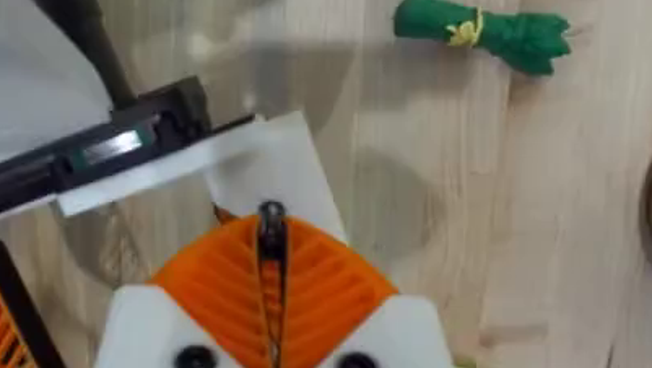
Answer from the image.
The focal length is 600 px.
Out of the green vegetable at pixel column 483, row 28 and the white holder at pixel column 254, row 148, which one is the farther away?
green vegetable
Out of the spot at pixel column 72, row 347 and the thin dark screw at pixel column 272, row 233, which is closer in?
thin dark screw at pixel column 272, row 233
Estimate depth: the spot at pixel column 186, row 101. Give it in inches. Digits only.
7.5
